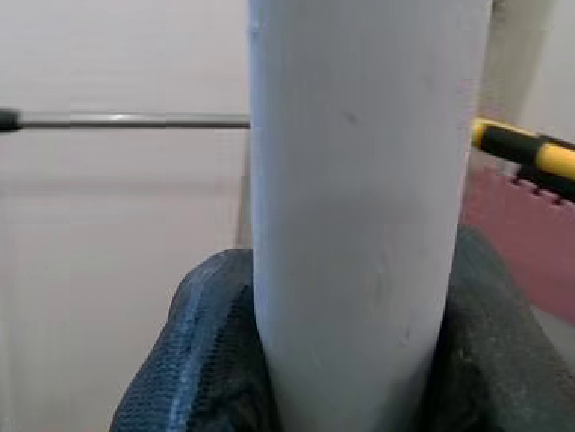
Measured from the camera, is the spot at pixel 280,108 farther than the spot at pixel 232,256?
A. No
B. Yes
A
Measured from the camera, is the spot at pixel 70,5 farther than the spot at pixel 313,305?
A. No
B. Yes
B
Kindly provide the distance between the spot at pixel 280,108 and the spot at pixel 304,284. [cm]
1.8 cm.
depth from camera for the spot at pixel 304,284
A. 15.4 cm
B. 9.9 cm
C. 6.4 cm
C
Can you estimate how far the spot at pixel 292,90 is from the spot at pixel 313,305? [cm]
2.2 cm.
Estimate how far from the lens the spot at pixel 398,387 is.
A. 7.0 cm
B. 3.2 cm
A
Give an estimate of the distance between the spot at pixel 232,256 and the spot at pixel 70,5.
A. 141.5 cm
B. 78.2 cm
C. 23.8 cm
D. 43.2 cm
B
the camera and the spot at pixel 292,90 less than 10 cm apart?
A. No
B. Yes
B
